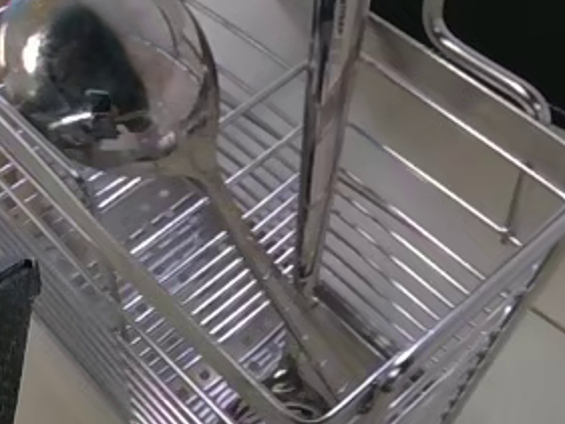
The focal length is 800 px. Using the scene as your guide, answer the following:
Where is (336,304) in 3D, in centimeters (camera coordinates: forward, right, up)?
(29.2, 1.9, -3.4)

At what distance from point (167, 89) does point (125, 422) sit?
14.1 cm

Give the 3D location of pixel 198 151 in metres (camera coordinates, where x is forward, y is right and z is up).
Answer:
(0.175, -0.019, 0.013)

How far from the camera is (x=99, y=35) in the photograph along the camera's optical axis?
0.519ft

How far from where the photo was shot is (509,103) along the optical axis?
0.558ft

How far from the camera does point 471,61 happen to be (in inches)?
6.76

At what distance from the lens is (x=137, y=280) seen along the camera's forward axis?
0.141m

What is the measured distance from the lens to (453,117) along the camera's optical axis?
0.593ft

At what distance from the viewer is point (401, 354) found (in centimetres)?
13.4

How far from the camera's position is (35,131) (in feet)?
0.507

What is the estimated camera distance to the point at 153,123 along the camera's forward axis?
16.6cm

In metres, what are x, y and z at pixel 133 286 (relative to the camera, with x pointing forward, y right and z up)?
(0.142, -0.027, -0.014)

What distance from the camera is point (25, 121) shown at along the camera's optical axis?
0.155m
